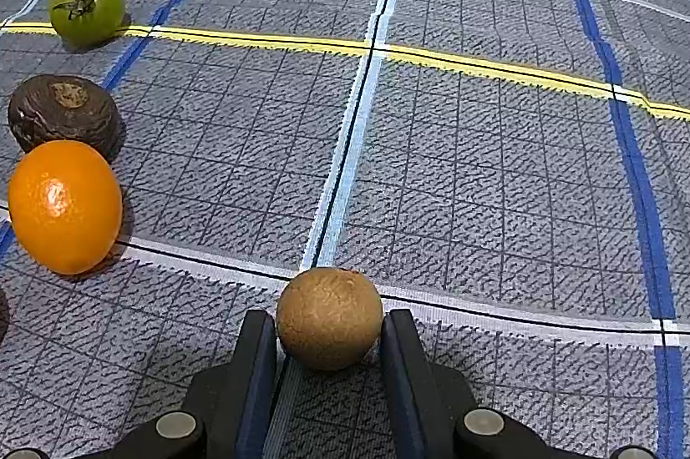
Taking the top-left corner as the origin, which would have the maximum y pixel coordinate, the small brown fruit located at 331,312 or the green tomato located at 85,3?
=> The small brown fruit
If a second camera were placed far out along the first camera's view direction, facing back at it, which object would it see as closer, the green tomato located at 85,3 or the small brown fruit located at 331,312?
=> The green tomato
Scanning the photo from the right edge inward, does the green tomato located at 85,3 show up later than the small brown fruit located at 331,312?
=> Yes
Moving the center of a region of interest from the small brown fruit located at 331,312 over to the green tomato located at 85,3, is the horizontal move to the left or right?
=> Left
